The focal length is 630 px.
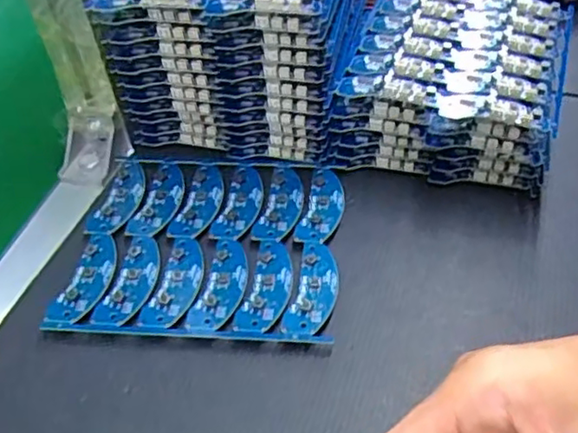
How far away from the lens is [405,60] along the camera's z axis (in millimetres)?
407

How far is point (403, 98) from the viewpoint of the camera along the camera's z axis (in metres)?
0.385

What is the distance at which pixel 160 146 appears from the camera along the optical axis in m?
0.456

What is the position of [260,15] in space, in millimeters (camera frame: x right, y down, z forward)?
(-16, -113, 351)

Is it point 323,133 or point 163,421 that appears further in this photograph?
point 323,133

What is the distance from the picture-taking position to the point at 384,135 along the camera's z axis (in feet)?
1.333

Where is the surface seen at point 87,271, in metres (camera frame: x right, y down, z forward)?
(-0.117, 0.032, 0.371)

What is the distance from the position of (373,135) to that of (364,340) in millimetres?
142

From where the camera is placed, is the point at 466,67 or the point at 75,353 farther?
the point at 466,67

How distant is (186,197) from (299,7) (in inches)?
5.57

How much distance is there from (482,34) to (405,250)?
170mm

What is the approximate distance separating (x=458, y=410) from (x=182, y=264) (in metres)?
0.220

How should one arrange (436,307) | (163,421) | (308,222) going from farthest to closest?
(308,222)
(436,307)
(163,421)

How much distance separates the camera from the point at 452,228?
15.51 inches

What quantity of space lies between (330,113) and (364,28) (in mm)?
85

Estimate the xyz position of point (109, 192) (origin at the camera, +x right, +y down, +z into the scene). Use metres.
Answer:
(-0.117, -0.016, 0.417)

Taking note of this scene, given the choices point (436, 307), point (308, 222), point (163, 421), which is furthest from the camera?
point (308, 222)

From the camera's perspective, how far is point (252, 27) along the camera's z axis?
1.182 feet

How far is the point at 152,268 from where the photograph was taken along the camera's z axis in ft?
1.217

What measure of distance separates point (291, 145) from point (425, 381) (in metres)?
0.185

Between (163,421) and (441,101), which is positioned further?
(441,101)

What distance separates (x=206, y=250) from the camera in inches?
14.98

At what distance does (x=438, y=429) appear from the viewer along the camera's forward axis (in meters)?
0.186
